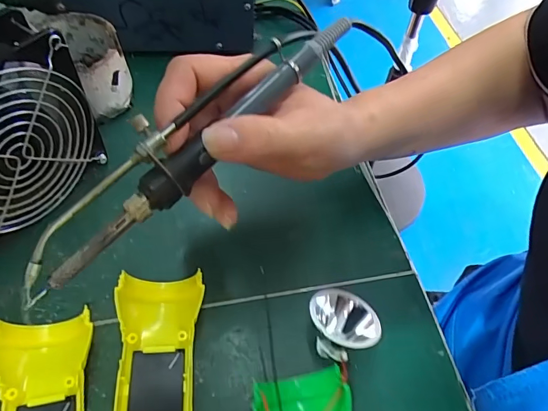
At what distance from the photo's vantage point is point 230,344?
26.9 cm

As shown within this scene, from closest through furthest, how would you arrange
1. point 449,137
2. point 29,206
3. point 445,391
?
point 445,391 < point 29,206 < point 449,137

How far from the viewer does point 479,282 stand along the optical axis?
14.10 inches

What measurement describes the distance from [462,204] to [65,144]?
3.869 feet

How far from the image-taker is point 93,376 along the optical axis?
248mm

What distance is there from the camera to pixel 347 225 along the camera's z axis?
32.0 centimetres

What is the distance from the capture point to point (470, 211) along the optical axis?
123.8 centimetres

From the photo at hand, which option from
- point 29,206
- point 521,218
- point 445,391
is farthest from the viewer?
point 521,218

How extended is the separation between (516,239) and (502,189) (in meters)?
0.146

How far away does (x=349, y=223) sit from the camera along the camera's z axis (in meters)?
0.321

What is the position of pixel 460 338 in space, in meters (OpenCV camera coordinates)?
(0.147, 0.105, 0.334)

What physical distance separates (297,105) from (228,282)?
128mm

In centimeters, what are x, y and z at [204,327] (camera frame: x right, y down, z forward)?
(-4.5, 7.8, 27.1)

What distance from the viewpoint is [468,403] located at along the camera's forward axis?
25.7 cm

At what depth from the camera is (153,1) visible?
369mm

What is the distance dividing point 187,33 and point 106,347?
286 millimetres

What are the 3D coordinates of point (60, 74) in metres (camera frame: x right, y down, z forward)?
(-0.130, -0.080, 0.258)

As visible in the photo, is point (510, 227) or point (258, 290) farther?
point (510, 227)

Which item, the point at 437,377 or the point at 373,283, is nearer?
the point at 437,377

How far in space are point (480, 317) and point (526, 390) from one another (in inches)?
6.93

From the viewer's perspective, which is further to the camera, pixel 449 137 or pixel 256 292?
pixel 449 137

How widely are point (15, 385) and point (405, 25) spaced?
2238mm

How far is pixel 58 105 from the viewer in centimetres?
26.7
